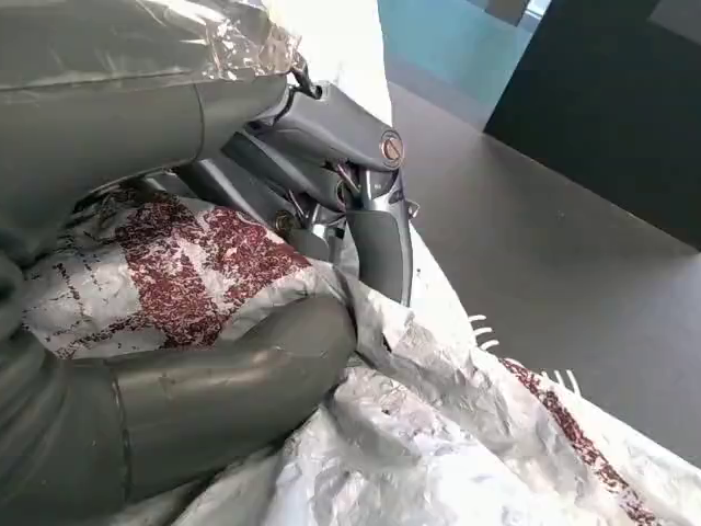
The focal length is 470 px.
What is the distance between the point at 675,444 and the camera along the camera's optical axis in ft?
0.555

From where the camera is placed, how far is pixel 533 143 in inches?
11.21

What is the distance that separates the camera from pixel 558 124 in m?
0.273

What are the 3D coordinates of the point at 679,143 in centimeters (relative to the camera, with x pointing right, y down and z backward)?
(17.4, -6.3, -24.4)

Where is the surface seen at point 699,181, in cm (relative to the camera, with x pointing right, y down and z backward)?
(18.8, -4.4, -24.8)

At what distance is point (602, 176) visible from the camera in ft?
0.899

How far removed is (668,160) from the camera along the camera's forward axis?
0.251 metres

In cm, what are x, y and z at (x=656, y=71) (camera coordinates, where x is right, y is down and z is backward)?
(15.5, -9.7, -23.4)

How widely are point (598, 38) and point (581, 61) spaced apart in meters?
0.013

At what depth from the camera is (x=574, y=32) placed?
24.6cm

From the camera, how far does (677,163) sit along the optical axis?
0.250m

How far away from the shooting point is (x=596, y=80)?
0.823ft

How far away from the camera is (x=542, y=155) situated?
285 mm
